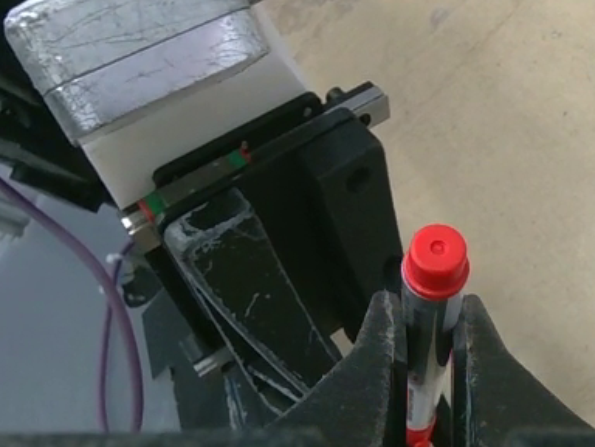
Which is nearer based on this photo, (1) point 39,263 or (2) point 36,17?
(2) point 36,17

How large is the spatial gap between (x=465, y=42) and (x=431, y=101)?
4.0 centimetres

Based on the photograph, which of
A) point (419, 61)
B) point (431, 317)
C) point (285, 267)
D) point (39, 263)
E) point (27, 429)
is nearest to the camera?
point (431, 317)

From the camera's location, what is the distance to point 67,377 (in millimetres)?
601

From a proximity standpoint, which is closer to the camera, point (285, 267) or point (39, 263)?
point (285, 267)

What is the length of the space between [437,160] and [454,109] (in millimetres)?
32

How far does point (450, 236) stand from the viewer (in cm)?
10.6

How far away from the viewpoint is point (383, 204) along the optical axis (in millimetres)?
192

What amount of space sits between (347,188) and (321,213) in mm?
10

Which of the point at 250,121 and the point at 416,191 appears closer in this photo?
the point at 250,121

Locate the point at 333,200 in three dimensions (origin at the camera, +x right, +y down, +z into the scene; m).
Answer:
(0.010, -0.006, 0.183)

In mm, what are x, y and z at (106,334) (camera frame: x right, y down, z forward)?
(-147, 88, 574)

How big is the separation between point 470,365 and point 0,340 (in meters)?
0.730

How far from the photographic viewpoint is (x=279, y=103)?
18.9 centimetres

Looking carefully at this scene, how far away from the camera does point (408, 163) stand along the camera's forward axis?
388 millimetres

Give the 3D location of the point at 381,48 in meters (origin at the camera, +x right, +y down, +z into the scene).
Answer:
(0.058, -0.117, 0.453)

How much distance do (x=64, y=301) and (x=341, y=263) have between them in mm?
524

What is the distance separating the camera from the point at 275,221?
19.3 cm

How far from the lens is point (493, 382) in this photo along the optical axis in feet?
0.312

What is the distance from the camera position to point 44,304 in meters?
0.705

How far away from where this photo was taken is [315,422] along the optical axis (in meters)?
0.085

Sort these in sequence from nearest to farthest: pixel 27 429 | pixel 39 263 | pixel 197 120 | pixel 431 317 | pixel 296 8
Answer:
pixel 431 317 → pixel 197 120 → pixel 296 8 → pixel 27 429 → pixel 39 263

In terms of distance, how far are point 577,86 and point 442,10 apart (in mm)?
134
